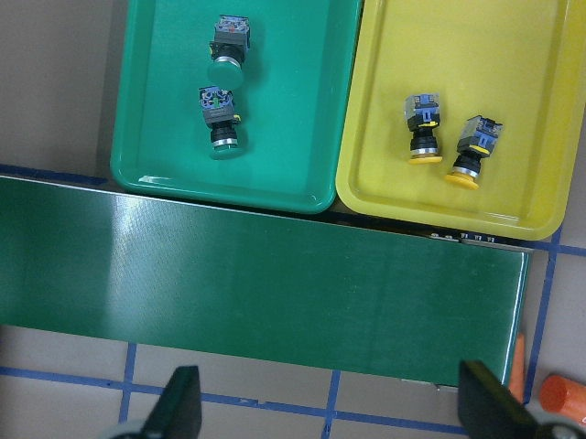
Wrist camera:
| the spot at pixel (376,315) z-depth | 17.4 in |
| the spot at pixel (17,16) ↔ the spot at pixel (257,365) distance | 19.6 in |
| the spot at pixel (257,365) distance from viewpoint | 20.3 in |
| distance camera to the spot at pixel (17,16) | 19.2 in |
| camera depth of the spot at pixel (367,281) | 17.4 in |
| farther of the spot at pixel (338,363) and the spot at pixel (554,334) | the spot at pixel (554,334) |
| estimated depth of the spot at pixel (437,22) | 19.5 in |
